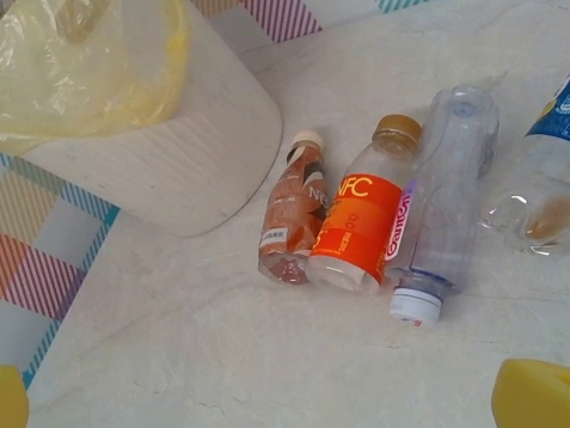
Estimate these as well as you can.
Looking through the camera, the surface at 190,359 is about 18.6 inches away.
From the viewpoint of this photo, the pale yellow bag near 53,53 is 13.6 inches away.
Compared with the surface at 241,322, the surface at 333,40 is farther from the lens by 5.4 inches.
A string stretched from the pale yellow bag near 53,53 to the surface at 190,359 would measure 12.2 inches.
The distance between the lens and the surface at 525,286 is 12.6 inches.
